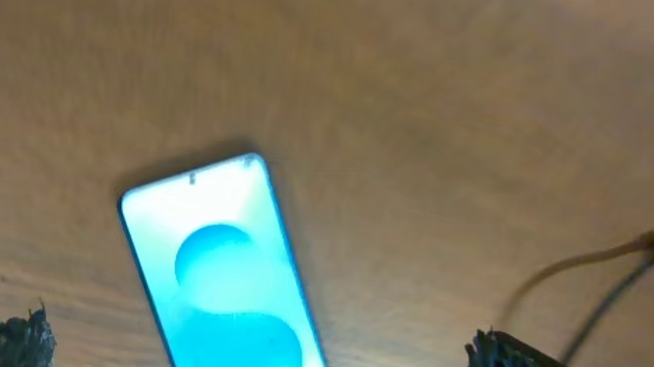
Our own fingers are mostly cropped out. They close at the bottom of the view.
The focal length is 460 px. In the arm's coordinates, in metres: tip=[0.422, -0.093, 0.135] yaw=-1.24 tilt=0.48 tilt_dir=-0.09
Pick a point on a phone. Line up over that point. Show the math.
Phone: pixel (200, 218)
Spot straight below the gripper: (211, 255)
Error right in the picture ~ -0.006 m
Error up in the picture ~ 0.018 m
Picture right, in the arm's axes = (cos(yaw), sin(yaw)) = (cos(-1.24), sin(-1.24)) = (0.325, -0.946)
Picture up, in the arm's axes = (-sin(yaw), cos(yaw)) = (0.946, 0.325)
Move = error right * picture right + error up * picture up = -0.006 * (0.325, -0.946) + 0.018 * (0.946, 0.325) = (0.015, 0.012) m
Target = tip + move = (0.422, -0.093) + (0.015, 0.012) = (0.437, -0.081) m
Length of the move = sqrt(0.015**2 + 0.012**2) = 0.019 m
Lined up before the move (within 0.02 m)? 0.019 < 0.02, so yes
